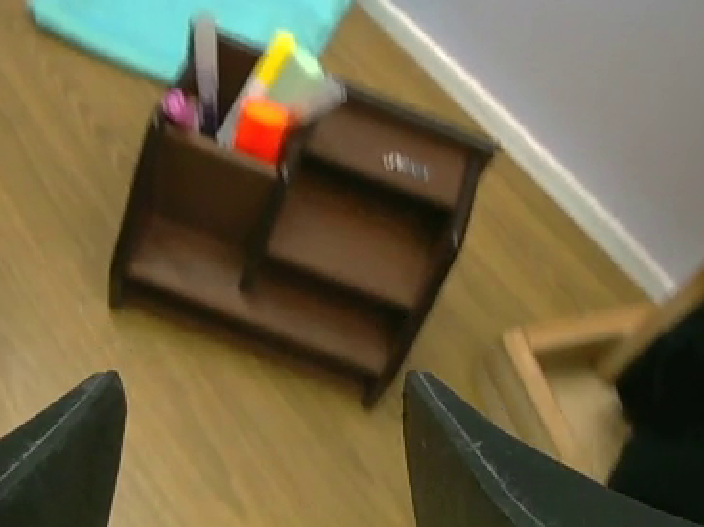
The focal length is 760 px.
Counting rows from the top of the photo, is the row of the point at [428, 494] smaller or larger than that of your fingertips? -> larger
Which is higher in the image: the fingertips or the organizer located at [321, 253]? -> the organizer located at [321, 253]
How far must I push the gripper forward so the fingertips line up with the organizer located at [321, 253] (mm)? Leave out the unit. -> 224
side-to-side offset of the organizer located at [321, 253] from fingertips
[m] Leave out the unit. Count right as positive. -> 0.026
